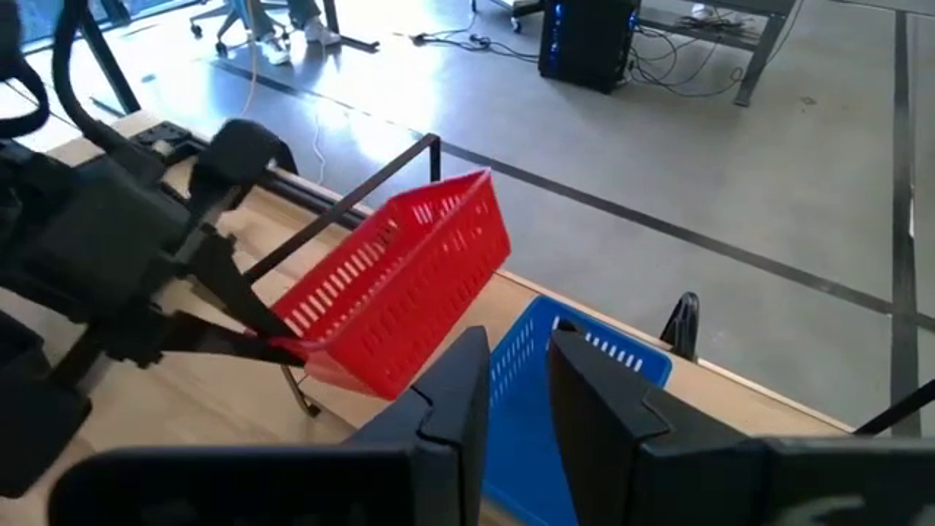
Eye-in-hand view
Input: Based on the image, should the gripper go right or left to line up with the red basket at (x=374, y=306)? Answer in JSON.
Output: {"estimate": "left"}
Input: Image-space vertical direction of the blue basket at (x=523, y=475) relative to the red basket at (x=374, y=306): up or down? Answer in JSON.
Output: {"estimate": "down"}
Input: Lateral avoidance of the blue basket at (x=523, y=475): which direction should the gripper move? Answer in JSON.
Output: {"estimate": "left"}
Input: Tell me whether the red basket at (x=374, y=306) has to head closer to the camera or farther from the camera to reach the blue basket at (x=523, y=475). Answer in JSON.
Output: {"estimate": "farther"}
